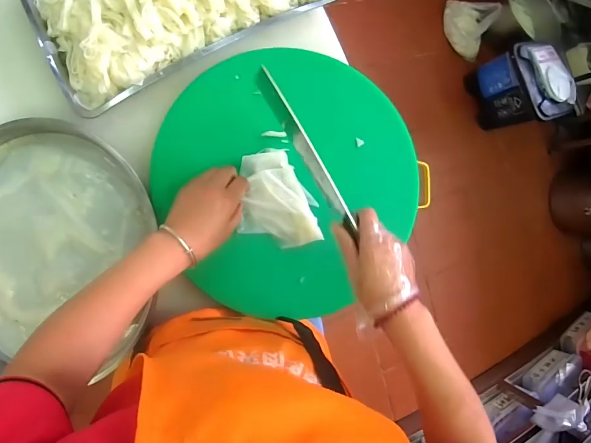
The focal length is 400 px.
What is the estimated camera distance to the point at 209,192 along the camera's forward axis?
0.482m

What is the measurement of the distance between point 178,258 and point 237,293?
15.7 centimetres

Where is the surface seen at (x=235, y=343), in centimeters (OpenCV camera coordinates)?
(-6.5, 13.4, 41.7)

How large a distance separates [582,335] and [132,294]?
1874 mm

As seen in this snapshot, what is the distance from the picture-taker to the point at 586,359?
4.506ft

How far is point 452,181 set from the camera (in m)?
1.525

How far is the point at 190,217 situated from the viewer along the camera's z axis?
1.536 feet

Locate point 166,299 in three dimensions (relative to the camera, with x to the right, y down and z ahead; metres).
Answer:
(-0.182, 0.110, 0.538)

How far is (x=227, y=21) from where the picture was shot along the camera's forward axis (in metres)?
0.572

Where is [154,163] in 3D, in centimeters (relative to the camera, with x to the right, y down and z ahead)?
(-19.9, -8.4, 54.1)

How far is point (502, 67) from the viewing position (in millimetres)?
1369

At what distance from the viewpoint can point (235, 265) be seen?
0.571 m

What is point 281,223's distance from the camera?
0.574 m

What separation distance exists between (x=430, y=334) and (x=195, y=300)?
0.332 metres

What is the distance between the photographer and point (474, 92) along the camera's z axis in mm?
1516

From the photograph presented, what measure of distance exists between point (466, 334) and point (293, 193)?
4.300 ft

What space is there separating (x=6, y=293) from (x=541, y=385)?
6.122ft

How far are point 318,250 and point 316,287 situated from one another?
56 mm
